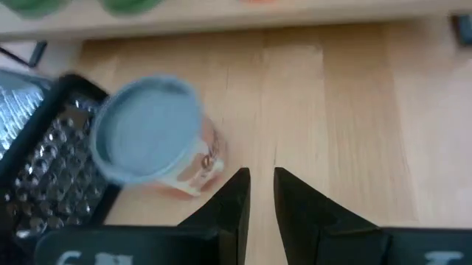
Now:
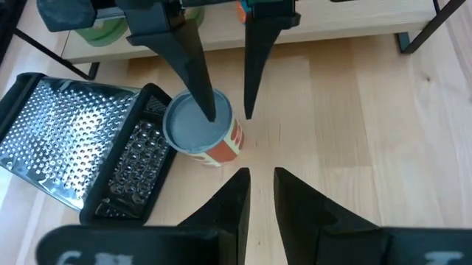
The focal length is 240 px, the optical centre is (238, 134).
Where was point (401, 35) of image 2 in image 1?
[463, 20]
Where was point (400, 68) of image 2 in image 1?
[457, 68]
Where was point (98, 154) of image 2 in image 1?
out of view
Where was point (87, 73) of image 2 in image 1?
[28, 58]
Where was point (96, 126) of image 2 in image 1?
out of view
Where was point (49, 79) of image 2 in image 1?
out of view
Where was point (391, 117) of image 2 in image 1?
[446, 142]
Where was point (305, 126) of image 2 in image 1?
[314, 147]
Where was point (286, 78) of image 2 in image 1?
[289, 75]
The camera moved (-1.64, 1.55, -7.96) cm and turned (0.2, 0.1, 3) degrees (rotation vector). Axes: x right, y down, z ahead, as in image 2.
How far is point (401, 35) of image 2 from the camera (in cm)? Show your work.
Same point in image 1: (463, 20)
Lens distortion: small
Without the rotation = (463, 20) rotated by (-0.2, -0.1, -3) degrees = (456, 10)
Disparity in x = 456 − 401 = 55 px
Pixels from centre = 456 − 238 = 218 px
Depth = (focal length × move right − pixels from centre × move ahead) ÷ disparity = (240 × (-1.64) − 218 × (-7.96)) ÷ 55 = (-393.6 − (-1735.28)) ÷ 55 = 1341.68 ÷ 55 = 24.4 cm
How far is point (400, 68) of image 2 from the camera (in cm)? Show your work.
Same point in image 1: (457, 68)
Lens distortion: small
Without the rotation = (457, 68) rotated by (-0.2, -0.1, -3) degrees = (452, 58)
Disparity in x = 452 − 400 = 52 px
Pixels from centre = 452 − 238 = 214 px
Depth = (focal length × move right − pixels from centre × move ahead) ÷ disparity = (240 × (-1.64) − 214 × (-7.96)) ÷ 52 = (-393.6 − (-1703.44)) ÷ 52 = 1309.84 ÷ 52 = 25.2 cm
